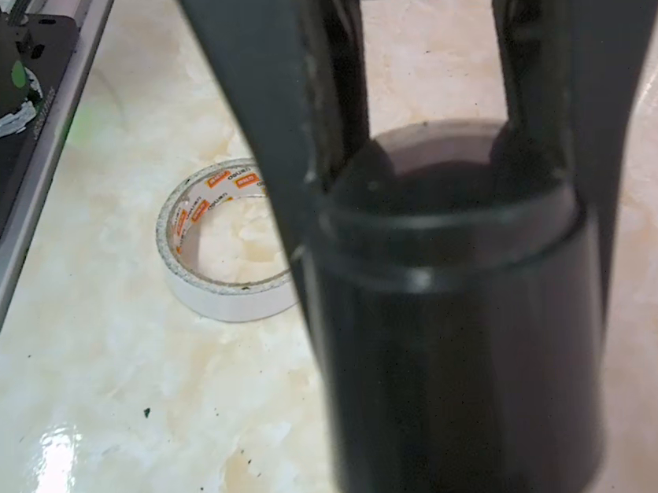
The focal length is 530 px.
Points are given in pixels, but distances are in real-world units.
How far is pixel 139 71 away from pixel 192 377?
0.23 m

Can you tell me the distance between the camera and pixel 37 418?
0.28 metres

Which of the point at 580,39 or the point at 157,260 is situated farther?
the point at 157,260

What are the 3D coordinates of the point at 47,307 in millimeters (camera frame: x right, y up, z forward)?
(-134, -25, 314)

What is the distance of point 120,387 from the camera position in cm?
29.0

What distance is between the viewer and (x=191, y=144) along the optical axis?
1.256 feet

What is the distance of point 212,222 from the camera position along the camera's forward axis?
0.34m

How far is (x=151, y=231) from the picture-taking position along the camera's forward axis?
0.34m

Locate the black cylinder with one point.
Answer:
(456,339)

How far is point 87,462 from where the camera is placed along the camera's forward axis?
272mm

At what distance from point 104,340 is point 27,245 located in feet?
0.25

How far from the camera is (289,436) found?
275 mm

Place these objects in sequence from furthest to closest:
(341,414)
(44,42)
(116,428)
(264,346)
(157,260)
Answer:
(44,42)
(157,260)
(264,346)
(116,428)
(341,414)

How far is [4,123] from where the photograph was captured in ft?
1.19

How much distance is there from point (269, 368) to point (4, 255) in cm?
15.1

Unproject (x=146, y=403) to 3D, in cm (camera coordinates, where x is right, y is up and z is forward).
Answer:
(-7.9, -6.6, 28.6)

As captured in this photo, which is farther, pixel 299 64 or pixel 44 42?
pixel 44 42

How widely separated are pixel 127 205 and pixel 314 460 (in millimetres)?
181
